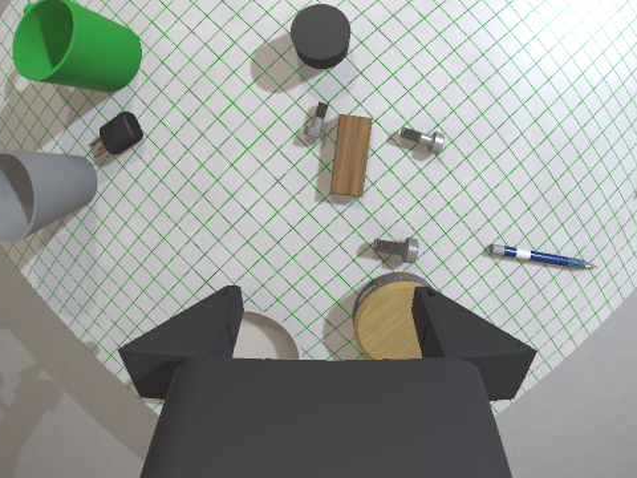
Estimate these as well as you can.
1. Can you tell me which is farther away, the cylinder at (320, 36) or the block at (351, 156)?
The block.
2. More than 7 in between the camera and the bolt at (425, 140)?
Yes.
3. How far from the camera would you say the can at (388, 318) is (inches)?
Roughly 13.4 in.
